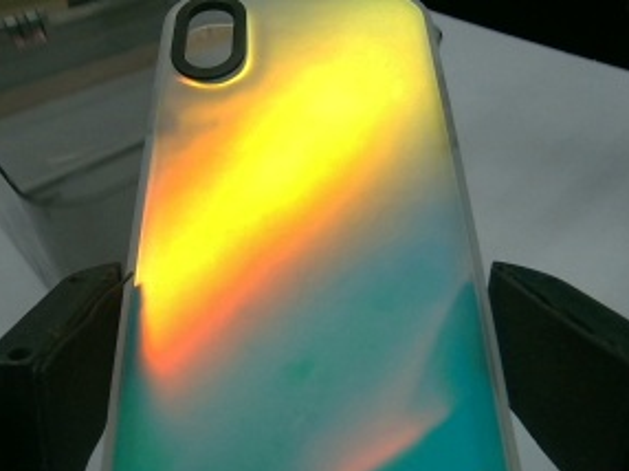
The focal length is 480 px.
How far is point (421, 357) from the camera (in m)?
0.079
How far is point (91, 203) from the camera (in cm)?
15.9
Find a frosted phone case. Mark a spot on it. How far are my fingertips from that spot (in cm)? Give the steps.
Where the fingertips would meet: pixel (294, 295), depth ≈ 11.4 cm
Frosted phone case: pixel (306, 417), depth ≈ 7.6 cm
Ahead = object depth - fingertip depth = 7.6 - 11.4 = -3.8 cm
Right of the fingertips ≈ -0.1 cm
Down from the fingertips ≈ 1.7 cm
Distance = √(ahead² + right² + down²) = √((-3.8)² + (-0.1)² + 1.7²) = 4.2 cm
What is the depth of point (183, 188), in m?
0.095
